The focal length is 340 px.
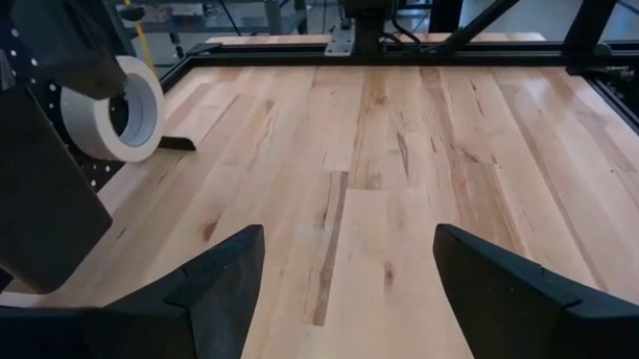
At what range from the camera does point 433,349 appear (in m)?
0.25

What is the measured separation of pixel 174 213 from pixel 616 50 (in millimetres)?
760

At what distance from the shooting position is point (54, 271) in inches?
9.76

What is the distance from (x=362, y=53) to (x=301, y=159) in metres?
0.32

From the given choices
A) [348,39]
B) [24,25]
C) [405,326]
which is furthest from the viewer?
[348,39]

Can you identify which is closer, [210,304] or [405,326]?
[210,304]

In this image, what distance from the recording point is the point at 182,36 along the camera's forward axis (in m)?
2.94

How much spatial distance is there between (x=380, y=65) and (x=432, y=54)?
9.6 cm

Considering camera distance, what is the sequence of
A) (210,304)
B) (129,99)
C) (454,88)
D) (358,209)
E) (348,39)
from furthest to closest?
(348,39)
(454,88)
(129,99)
(358,209)
(210,304)

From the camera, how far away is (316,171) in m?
0.42

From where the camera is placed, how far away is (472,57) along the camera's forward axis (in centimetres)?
61.1

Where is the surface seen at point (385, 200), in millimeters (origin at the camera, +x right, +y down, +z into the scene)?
(72, 23, 369)

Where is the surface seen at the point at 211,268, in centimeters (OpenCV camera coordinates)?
(-2.4, 2.0, 7.4)

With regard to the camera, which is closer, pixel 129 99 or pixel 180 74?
pixel 129 99

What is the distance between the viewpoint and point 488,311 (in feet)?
0.26

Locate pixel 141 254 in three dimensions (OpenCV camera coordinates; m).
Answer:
(-0.178, 0.075, 0.336)

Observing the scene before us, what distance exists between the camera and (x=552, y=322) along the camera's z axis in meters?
0.06

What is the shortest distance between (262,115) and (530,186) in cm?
37.8

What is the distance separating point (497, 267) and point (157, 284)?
0.240 ft

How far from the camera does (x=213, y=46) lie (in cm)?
73.7

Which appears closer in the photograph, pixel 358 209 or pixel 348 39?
pixel 358 209

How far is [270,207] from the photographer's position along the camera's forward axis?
1.228ft

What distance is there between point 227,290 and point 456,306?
0.207 ft
